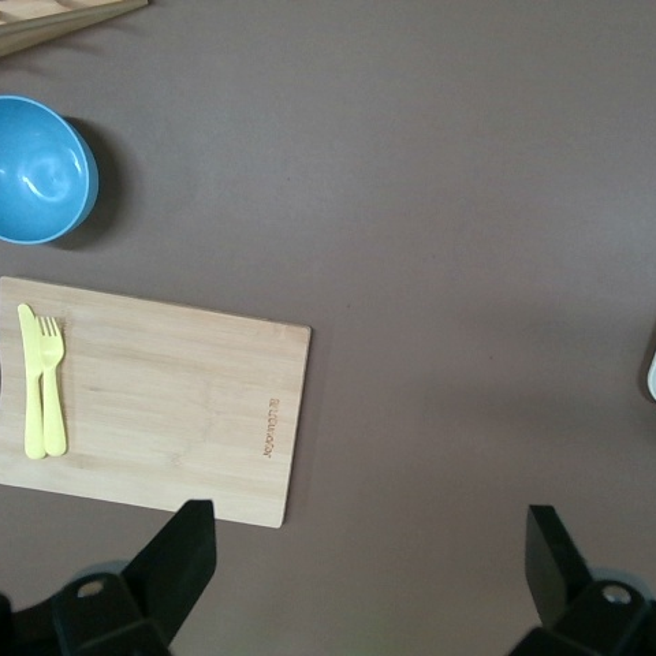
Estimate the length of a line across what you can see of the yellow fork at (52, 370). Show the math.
Real size ≈ 15.5 cm
Edges: (50, 317), (56, 455)
Size in the image = √((56 - 50)² + (455 - 317)²) = 138 px
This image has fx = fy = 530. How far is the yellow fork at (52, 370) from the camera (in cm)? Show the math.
Distance = focal length · real size / size in the image = 530 · 15.5 / 138 = 59.5 cm
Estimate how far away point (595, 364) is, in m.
0.598
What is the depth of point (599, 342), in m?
0.594
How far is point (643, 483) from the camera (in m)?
0.624
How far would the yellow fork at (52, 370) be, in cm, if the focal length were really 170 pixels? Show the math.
Distance = focal length · real size / size in the image = 170 · 15.5 / 138 = 19.1 cm
